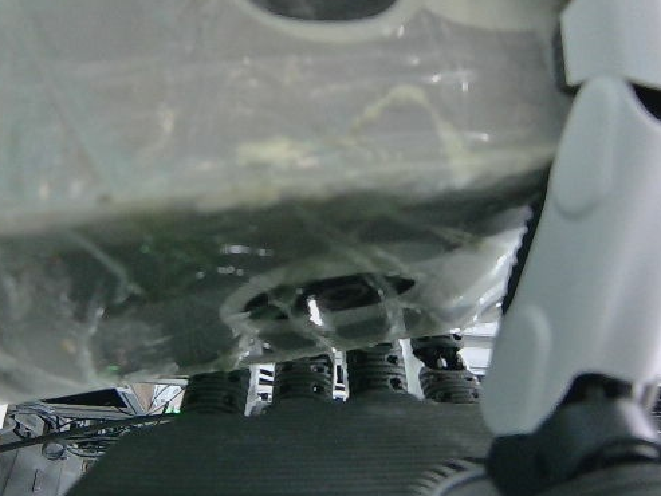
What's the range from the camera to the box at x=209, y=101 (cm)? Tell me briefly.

That's 11.9 cm.

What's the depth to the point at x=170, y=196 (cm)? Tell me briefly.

I'd estimate 11.4 cm.

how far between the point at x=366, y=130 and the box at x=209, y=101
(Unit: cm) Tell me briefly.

About 3.1 cm, straight-line.

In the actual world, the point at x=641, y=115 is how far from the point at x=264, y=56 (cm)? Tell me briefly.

Close to 6.8 cm.

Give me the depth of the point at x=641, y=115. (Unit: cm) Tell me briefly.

I'd estimate 9.5 cm.

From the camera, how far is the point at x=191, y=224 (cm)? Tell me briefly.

It's 12.0 cm away.

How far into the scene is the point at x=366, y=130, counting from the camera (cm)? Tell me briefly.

About 12.1 cm.

